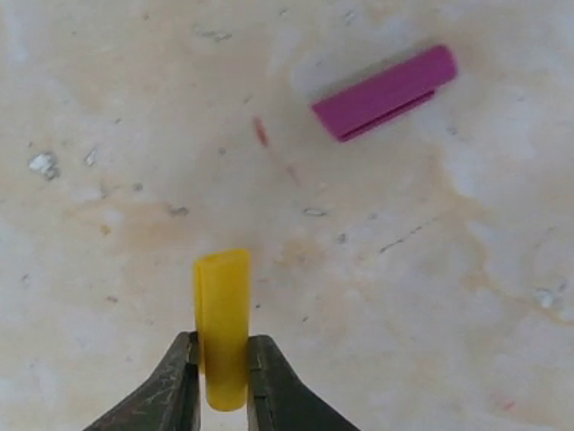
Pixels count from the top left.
Measured from the camera, pixel (411, 416) is 0.210 metres away.
The distance from the camera to pixel (165, 327) is 0.192 metres.
Pixel (235, 222) appears at a camera distance of 0.186 metres.
In camera coordinates, pixel (426, 234) has a depth of 0.193 metres.
From pixel (446, 176) to pixel (235, 222) it is 0.068 metres.
The camera sees pixel (397, 361) at a depth of 0.204 metres.
